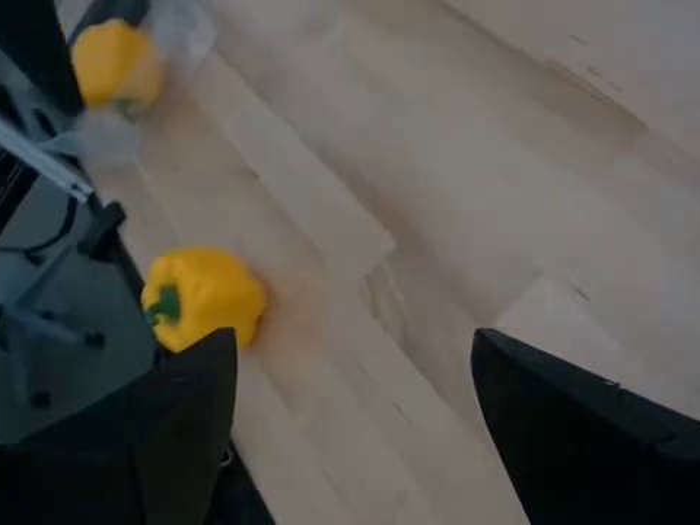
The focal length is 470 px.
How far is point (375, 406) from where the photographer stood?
0.305 meters

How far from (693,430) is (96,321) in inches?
77.03

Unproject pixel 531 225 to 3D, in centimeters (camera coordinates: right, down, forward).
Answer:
(10.4, -2.1, 28.3)

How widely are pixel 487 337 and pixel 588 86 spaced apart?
24.1cm

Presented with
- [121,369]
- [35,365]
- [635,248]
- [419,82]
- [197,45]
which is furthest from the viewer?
[35,365]

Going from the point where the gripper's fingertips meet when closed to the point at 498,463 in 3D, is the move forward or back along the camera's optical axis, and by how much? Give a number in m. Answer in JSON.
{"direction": "forward", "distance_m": 0.158}

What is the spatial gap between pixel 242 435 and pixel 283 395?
4.7 cm

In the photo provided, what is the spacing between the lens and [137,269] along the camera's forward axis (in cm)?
43.5

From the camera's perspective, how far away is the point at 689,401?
0.235 meters

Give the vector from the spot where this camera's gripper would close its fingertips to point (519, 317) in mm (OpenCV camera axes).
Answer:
(93, 12, 167)

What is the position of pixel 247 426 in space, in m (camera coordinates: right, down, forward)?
(-0.077, 0.122, 0.346)

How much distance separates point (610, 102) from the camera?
0.276 m

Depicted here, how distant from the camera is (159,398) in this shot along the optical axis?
68mm

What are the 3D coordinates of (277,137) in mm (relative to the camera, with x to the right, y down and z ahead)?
(-60, -102, 385)

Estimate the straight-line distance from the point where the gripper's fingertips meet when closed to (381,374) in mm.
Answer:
206

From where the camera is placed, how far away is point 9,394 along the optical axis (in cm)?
191.7

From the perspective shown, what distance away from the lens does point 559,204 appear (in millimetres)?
278

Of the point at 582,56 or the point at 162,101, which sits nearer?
the point at 582,56

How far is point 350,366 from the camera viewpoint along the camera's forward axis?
31.8 cm

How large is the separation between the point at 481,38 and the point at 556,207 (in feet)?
0.415

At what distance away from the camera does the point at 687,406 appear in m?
0.235

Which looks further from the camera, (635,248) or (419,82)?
(419,82)

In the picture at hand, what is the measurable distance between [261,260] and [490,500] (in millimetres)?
223

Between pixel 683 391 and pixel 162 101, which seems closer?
pixel 683 391

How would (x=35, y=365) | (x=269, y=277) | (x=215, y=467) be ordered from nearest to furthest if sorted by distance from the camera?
(x=215, y=467) < (x=269, y=277) < (x=35, y=365)

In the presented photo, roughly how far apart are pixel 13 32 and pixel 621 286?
1.005 feet

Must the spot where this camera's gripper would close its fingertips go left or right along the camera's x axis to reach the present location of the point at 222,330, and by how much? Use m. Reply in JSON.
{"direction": "left", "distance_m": 0.031}
